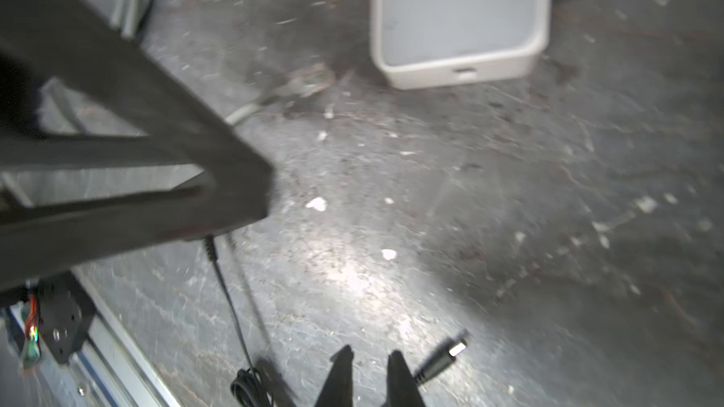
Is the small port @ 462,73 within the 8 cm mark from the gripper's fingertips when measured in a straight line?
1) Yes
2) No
2) No
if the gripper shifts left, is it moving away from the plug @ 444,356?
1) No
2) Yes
2) Yes
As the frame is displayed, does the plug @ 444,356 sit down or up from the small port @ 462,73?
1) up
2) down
2) down
